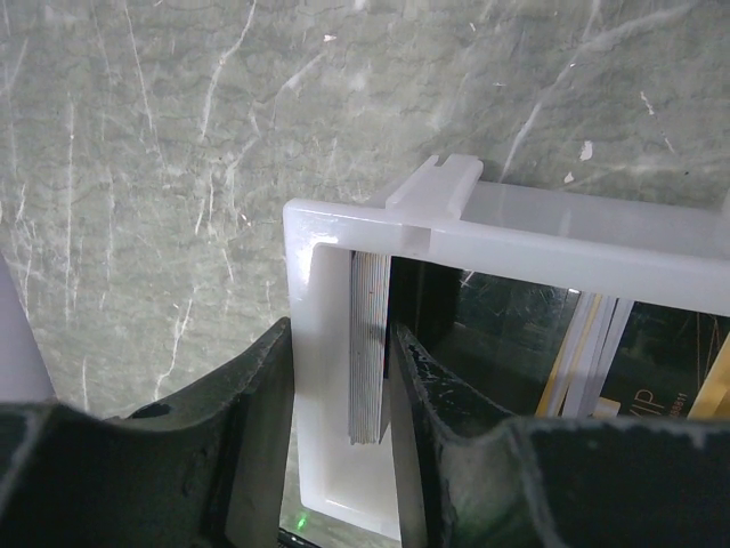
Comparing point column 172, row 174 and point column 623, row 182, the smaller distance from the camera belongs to point column 623, row 182.
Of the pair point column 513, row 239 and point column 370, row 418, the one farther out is point column 370, row 418.
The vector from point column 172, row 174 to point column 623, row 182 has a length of 8.6 inches.
